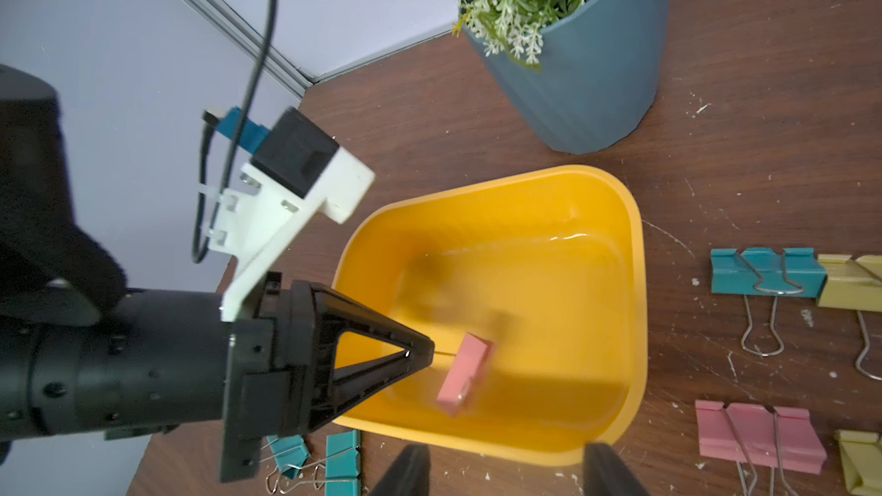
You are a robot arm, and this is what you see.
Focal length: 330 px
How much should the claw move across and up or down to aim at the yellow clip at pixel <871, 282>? right by 7.6 inches, up by 0.3 inches
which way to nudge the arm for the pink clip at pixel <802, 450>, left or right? right
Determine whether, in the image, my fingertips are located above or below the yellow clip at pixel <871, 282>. below
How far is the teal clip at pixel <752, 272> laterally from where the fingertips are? right by 5.9 inches
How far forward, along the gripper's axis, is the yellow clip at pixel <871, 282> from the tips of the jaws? roughly 3.5 inches
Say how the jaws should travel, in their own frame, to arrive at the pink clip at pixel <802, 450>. right by 5.8 inches, down by 2.1 inches, forward by 1.8 inches
